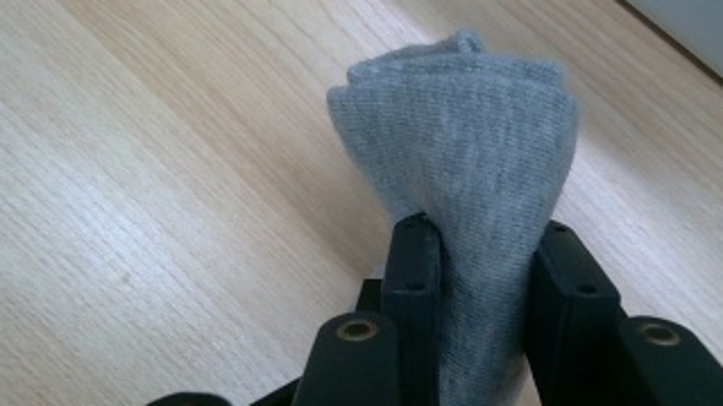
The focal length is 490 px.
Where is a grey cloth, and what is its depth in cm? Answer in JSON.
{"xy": [454, 116], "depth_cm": 8.3}
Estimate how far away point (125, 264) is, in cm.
12.8
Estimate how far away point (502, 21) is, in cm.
14.8
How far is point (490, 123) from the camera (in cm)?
8.3
